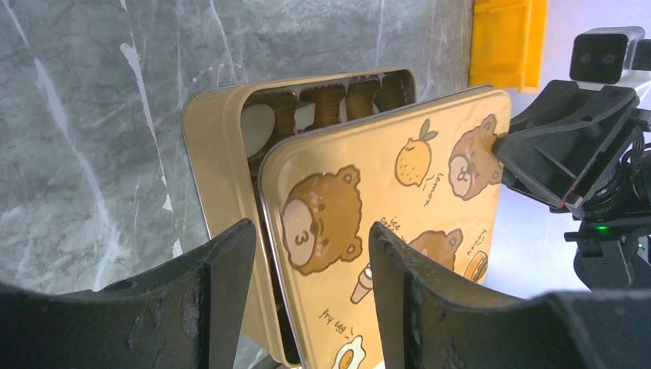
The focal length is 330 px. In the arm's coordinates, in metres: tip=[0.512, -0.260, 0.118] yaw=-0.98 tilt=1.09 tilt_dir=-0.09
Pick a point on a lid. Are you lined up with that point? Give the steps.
Lid: pixel (401, 168)
Where the gripper would land if lowered straight down: (291, 221)
Gap right in the image ≈ 0.065 m
Gap up in the image ≈ 0.023 m
Image right, in the arm's axes = (cos(yaw), sin(yaw)) = (cos(-0.98), sin(-0.98)) = (0.557, -0.830)
Image up, in the arm's axes = (-sin(yaw), cos(yaw)) = (0.830, 0.557)
Move = gap right * image right + gap up * image up = 0.065 * (0.557, -0.830) + 0.023 * (0.830, 0.557) = (0.055, -0.041) m
Target = tip + move = (0.512, -0.260) + (0.055, -0.041) = (0.567, -0.301) m
Distance to move = sqrt(0.055^2 + (-0.041)^2) = 0.069 m
Lined up (within 0.02 m)? 0.069 >= 0.02, so no
